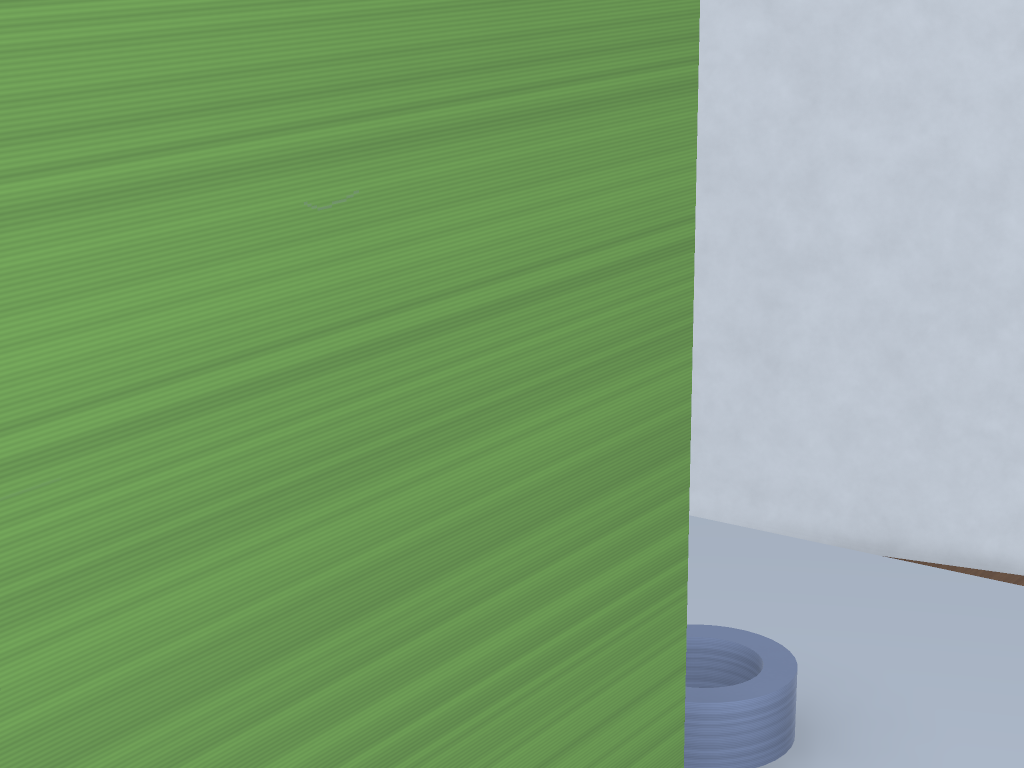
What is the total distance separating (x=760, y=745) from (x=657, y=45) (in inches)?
10.75

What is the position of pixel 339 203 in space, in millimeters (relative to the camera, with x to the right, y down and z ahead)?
(-17, -17, 180)

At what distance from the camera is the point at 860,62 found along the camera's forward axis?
8.955ft

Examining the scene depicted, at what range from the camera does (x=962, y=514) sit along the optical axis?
2833mm

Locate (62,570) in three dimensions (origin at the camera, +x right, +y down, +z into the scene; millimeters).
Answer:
(-38, 16, 157)

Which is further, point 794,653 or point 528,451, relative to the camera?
point 794,653

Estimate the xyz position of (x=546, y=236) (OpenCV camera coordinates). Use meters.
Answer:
(0.004, -0.017, 0.211)

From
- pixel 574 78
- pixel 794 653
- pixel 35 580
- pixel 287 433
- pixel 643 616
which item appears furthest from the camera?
pixel 794 653

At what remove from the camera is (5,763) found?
15.5 centimetres

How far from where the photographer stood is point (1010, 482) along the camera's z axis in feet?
9.16

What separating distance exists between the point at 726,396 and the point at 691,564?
7.739ft

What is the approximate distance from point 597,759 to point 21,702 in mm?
101

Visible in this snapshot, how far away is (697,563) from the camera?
23.61 inches

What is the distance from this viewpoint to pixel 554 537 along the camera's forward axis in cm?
22.2

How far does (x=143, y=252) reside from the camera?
6.27 inches

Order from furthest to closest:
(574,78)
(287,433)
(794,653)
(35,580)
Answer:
1. (794,653)
2. (574,78)
3. (287,433)
4. (35,580)

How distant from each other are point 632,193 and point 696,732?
257 mm

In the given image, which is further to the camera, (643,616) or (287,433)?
(643,616)

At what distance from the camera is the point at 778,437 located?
2.92m

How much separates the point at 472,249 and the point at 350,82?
2.8cm

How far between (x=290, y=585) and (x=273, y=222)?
0.04 m

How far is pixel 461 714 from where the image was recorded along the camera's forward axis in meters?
0.21

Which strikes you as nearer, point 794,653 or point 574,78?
point 574,78
